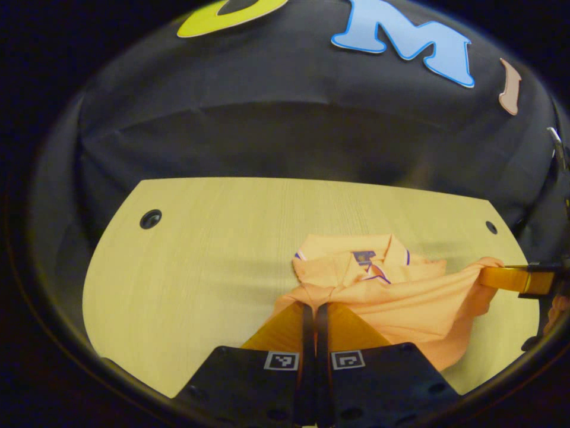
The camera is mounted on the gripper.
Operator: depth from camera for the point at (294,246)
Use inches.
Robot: 13.1 in
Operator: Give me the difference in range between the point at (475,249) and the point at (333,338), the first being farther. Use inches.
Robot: 7.9 in
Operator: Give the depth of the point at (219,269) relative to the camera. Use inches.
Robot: 11.7 in
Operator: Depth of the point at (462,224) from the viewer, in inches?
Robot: 13.6 in
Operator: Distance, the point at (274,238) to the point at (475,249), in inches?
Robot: 19.4 in
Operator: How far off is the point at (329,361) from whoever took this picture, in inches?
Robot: 2.2 in
